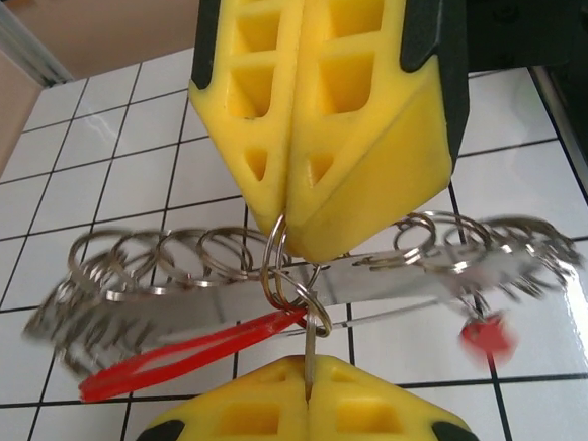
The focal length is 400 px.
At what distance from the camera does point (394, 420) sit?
67 millimetres

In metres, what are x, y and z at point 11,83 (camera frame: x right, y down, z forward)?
(-0.475, -0.230, 0.684)

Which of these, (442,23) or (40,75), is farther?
(40,75)

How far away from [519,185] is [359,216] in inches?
12.56

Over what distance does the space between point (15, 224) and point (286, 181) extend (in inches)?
22.67

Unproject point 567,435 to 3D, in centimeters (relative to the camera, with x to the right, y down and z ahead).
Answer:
(17.4, 13.7, 24.4)

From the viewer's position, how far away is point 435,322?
304 millimetres

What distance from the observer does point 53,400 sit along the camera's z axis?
373 mm

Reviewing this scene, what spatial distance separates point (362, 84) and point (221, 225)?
1.167ft

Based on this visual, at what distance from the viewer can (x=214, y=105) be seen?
8.3cm

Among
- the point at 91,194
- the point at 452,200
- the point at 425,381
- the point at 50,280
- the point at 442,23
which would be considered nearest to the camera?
the point at 442,23

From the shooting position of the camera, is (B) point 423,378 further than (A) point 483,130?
No

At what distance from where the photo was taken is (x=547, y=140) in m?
0.353

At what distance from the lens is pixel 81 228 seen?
18.98 inches

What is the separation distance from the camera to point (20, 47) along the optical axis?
2.246 feet

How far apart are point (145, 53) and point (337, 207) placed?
745mm

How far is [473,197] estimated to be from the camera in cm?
34.7

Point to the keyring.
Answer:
(203,306)

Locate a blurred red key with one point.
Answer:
(487, 336)
